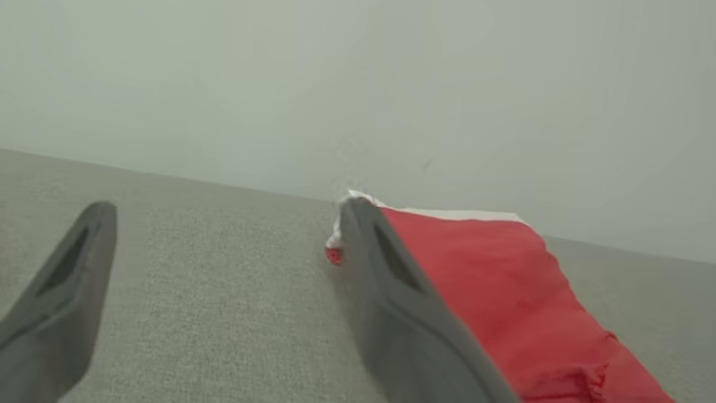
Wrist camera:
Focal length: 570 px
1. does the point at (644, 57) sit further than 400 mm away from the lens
yes
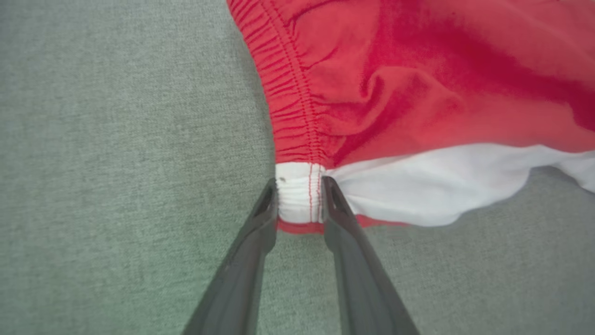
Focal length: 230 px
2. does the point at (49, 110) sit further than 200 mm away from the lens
no
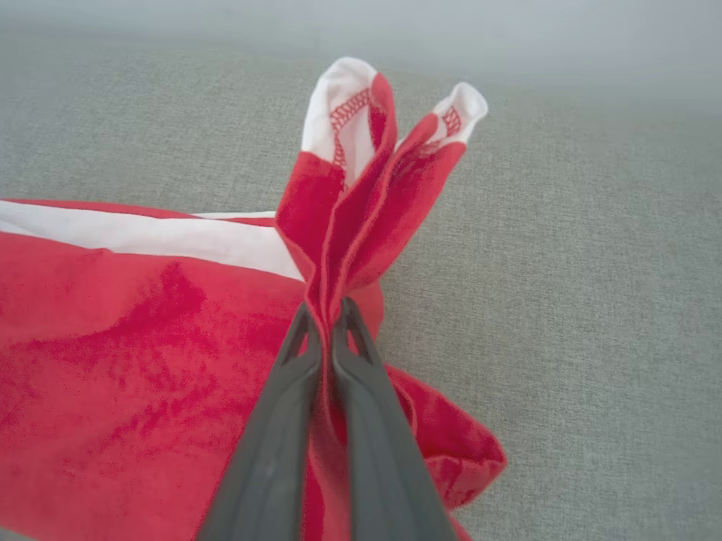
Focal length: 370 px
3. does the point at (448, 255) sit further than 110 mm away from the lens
yes
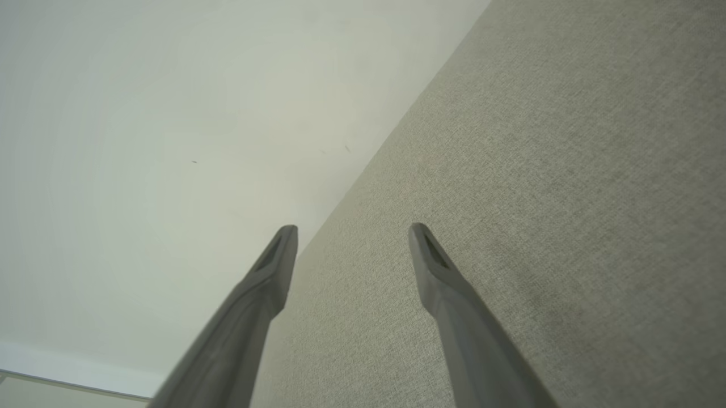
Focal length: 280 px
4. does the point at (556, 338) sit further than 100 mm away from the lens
yes
